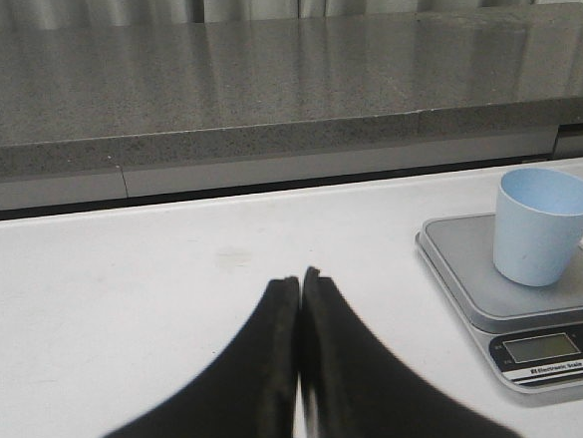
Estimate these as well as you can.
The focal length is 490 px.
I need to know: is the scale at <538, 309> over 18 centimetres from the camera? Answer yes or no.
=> yes
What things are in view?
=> There is a light blue cup, a grey electronic scale, a white table, a dark speckled surface behind it and the dark gripper fingers.
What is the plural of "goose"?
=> Geese
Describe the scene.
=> A light blue cup sits on a grey electronic scale at the right side of a white table. Behind the table is a dark speckled surface with a lighter edge below it. The dark, pointed fingers of a gripper reach in from the bottom of the view.
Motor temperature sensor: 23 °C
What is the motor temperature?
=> The motor temperature is 23 °C.
